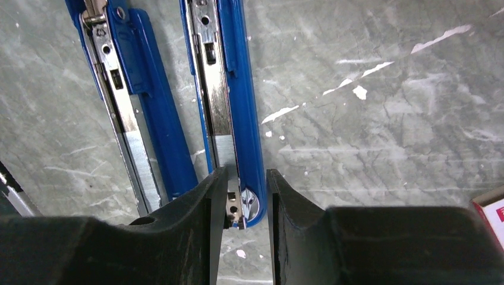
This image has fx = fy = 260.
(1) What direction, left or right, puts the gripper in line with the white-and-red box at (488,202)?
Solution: The answer is right.
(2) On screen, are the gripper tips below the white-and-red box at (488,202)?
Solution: No.
